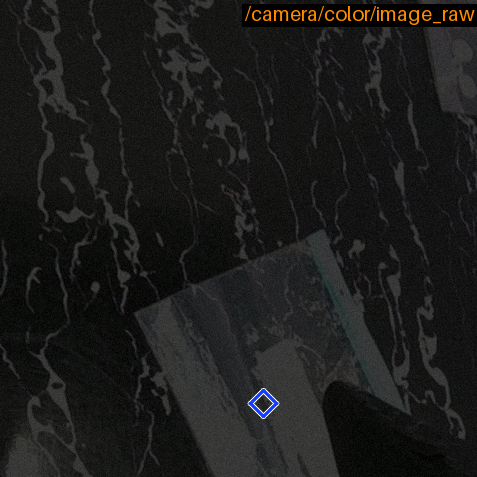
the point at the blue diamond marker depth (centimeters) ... 38.9
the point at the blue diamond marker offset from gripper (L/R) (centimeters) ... right: 6.5
